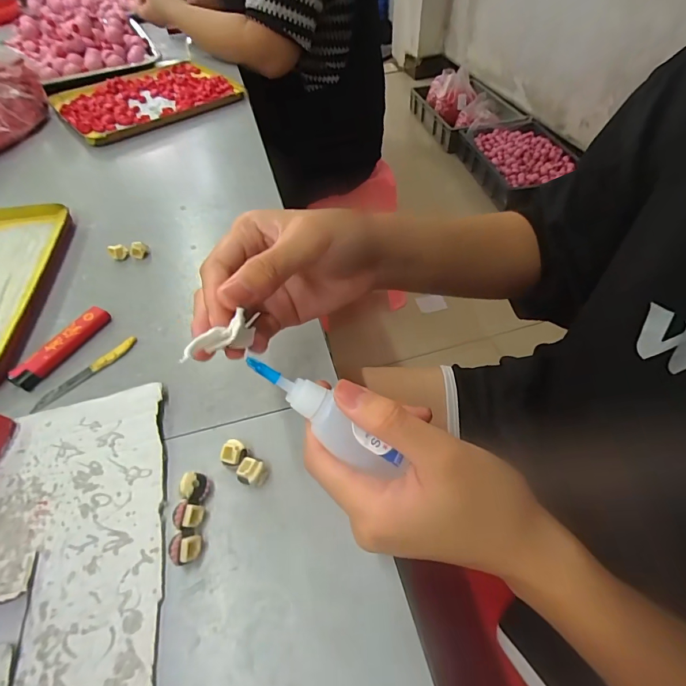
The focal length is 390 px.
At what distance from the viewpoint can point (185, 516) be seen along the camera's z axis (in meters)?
0.214

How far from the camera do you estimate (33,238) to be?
1.273ft

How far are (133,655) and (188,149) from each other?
1.703 ft

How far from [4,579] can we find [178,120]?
563mm

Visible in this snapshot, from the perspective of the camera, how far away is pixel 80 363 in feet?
0.965

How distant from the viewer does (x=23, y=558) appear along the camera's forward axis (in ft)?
0.683

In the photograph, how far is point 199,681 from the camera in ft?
0.590

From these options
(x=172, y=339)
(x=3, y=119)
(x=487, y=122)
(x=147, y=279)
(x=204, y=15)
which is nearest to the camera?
(x=172, y=339)

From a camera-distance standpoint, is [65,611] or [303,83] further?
[303,83]

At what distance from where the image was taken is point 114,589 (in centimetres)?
20.1

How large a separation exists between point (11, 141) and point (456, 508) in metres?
0.683

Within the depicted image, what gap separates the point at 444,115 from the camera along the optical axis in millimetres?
2045

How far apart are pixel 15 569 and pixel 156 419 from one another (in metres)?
0.099

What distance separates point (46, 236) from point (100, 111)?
11.16 inches

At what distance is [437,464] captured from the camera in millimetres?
166

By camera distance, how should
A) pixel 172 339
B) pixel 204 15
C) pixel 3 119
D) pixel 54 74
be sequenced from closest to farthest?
1. pixel 172 339
2. pixel 3 119
3. pixel 54 74
4. pixel 204 15

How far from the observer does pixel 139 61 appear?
669 millimetres

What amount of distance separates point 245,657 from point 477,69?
2.517m

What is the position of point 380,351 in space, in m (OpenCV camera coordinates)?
(0.042, 0.009, 0.434)

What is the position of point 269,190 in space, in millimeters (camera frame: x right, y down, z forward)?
(-84, -175, 452)

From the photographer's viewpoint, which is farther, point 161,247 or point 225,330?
point 161,247

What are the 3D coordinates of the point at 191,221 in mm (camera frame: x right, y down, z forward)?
(-159, -128, 414)
